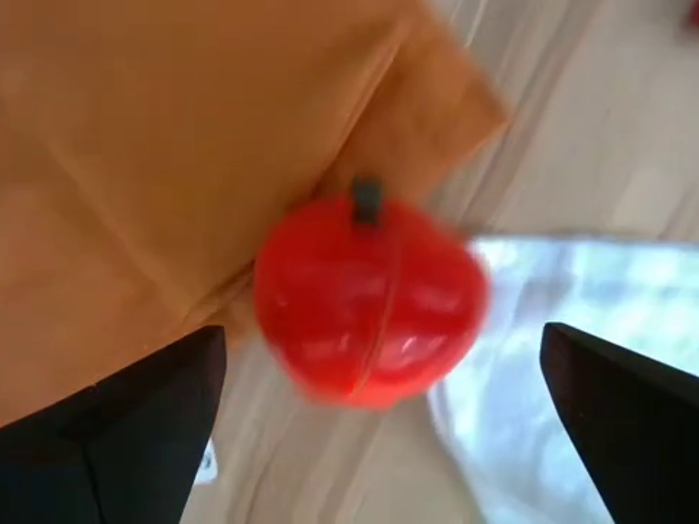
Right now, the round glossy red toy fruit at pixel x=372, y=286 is 1.5 cm from the gripper tips.
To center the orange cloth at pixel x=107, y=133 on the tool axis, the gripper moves 8.5 cm left and 4.2 cm up.
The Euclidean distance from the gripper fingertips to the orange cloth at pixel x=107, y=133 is 11.0 cm.
